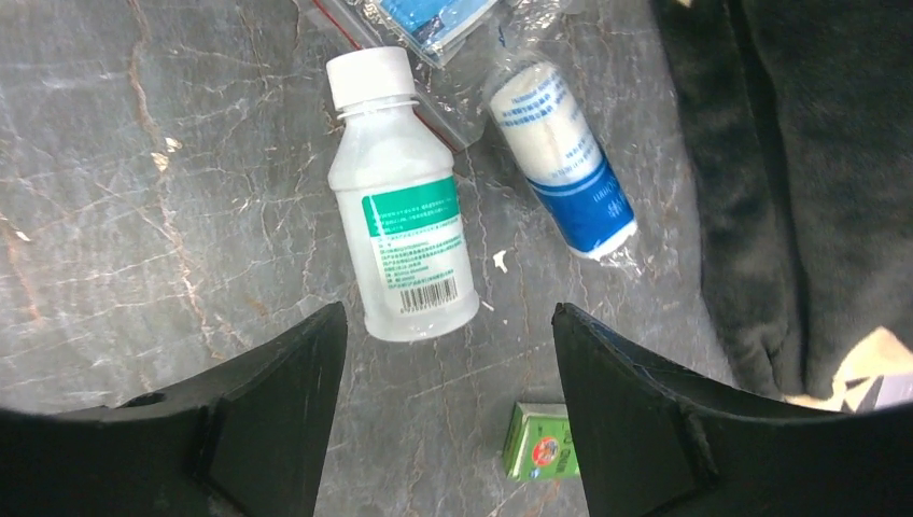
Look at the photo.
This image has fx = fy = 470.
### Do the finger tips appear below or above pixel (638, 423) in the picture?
The finger tips appear above pixel (638, 423) in the picture.

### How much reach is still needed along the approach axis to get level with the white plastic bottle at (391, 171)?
Estimated 1.5 inches.

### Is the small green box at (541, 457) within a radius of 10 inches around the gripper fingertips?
Yes

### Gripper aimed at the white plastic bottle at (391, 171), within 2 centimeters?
No

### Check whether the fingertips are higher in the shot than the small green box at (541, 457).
Yes.

